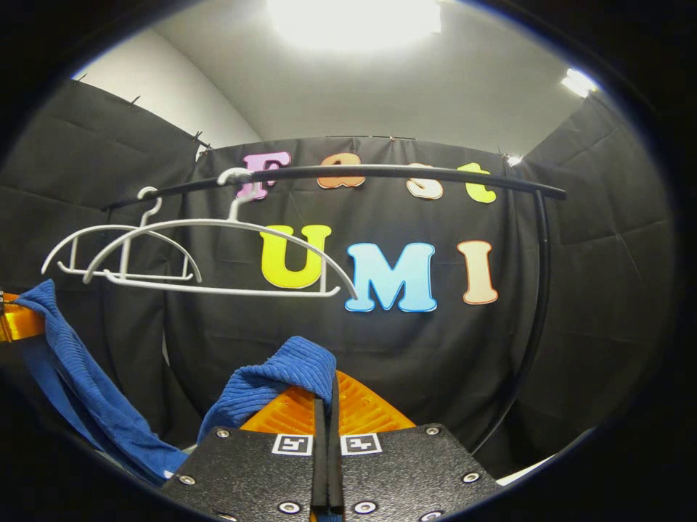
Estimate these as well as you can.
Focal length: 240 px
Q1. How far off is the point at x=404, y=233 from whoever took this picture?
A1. 92.8 centimetres.

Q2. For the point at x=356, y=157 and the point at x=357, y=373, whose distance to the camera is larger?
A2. It would be the point at x=356, y=157.

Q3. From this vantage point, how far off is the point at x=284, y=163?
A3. 103.7 centimetres, roughly.

